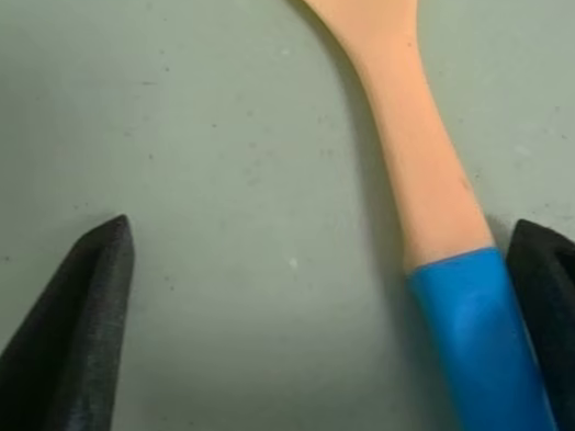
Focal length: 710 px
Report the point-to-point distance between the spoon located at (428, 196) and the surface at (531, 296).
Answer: Approximately 2 cm
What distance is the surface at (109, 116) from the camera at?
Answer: Approximately 12 cm
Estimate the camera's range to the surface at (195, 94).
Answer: Approximately 12 cm
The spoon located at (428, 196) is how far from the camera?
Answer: Approximately 11 cm
